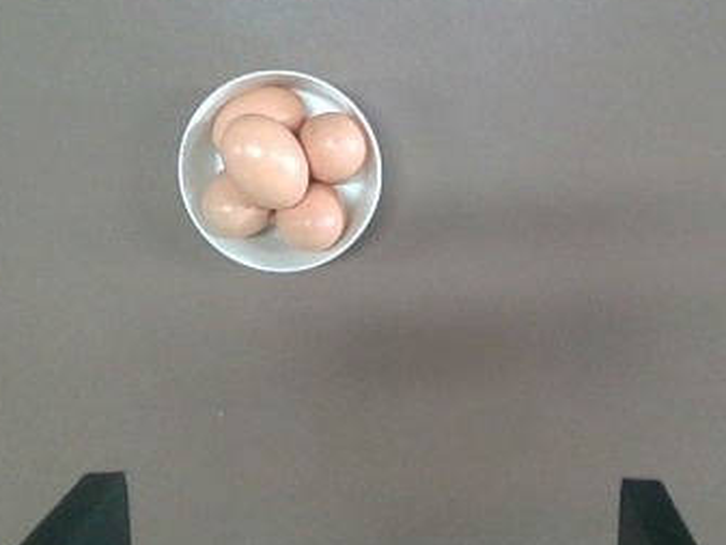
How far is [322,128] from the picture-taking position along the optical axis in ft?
1.61

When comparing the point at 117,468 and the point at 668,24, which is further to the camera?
the point at 117,468

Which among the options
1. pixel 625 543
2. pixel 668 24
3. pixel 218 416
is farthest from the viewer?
pixel 218 416

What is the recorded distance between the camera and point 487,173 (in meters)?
0.53

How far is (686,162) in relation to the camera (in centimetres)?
51.7

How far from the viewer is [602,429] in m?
0.56

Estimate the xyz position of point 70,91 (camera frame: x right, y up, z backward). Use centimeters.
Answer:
(-18.5, 11.6, -53.7)

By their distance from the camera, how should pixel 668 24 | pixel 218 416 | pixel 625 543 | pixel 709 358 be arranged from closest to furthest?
pixel 625 543 → pixel 668 24 → pixel 709 358 → pixel 218 416

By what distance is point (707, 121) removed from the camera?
0.51 m

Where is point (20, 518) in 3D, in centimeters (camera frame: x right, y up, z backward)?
(-23.4, -16.7, -61.1)

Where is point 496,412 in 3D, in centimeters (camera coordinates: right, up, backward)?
(9.1, -9.4, -56.7)

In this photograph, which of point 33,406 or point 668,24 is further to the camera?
point 33,406

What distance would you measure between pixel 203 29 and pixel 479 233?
0.22 meters

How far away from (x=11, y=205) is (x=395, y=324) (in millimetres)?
260

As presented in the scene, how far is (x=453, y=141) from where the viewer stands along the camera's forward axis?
20.68 inches

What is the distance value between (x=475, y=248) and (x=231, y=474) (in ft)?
0.75

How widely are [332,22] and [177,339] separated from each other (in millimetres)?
232

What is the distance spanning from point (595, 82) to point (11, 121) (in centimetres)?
37.3

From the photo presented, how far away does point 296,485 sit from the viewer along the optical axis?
590 mm

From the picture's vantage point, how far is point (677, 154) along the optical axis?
516 millimetres

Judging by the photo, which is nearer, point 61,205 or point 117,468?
point 61,205

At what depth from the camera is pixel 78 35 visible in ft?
1.73

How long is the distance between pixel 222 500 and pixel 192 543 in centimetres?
3.9
